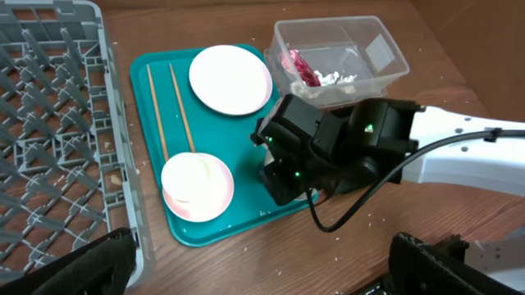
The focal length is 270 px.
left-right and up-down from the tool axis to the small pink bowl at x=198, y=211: 11 centimetres left and 22 centimetres down
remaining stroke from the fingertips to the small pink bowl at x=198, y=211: 28 centimetres
